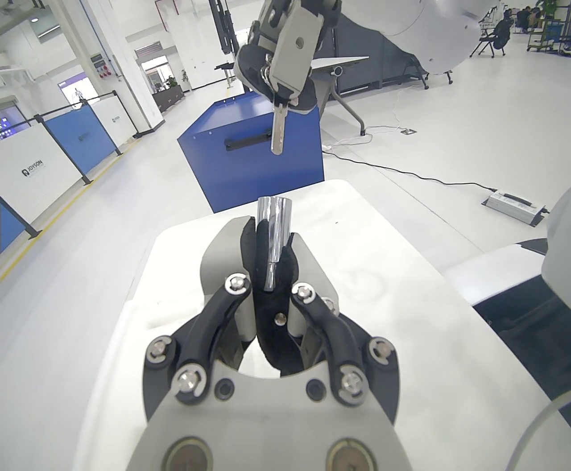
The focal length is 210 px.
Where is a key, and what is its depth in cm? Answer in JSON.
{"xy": [280, 110], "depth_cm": 13.0}
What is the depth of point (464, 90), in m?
2.764
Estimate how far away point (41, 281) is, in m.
1.710
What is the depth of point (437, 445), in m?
0.200
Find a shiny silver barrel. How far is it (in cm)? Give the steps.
Pixel: (274, 210)
Endpoints: (269, 291), (275, 196)
Apparent size = √((275 − 269)² + (291 − 196)²) = 95 px
True size ≈ 5.2 cm
Depth = focal length × true size / apparent size = 210 × 5.2 / 95 = 11.5 cm
